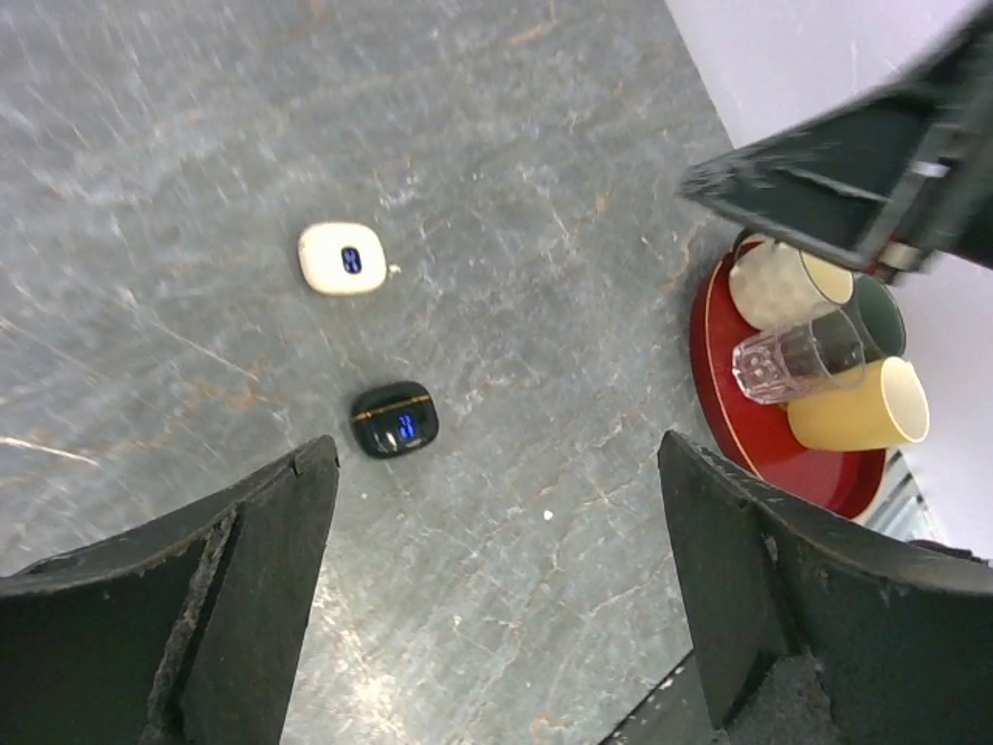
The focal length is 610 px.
Q1. What does the yellow cup near (861, 408) measure across?
A1. 7.8 centimetres

Q2. So how far away from us is the cream cup near (784, 284) in this picture?
A2. 56.8 centimetres

Q3. whats closer to the camera the cases near (394, 421) or the yellow cup near (861, 408)
A3. the cases

